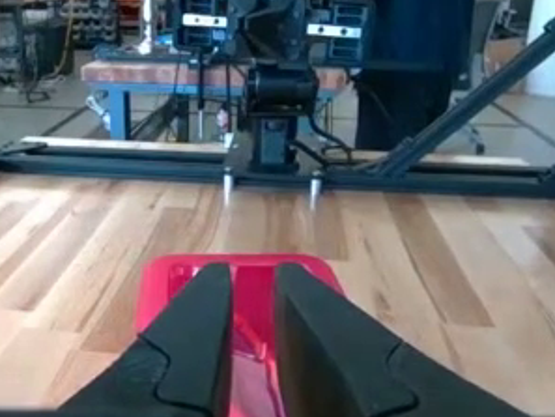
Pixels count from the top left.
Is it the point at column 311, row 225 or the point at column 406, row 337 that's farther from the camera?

The point at column 311, row 225

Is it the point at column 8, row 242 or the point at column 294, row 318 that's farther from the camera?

The point at column 8, row 242

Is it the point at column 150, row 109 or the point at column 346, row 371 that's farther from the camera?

The point at column 150, row 109

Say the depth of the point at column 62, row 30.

170.1 in

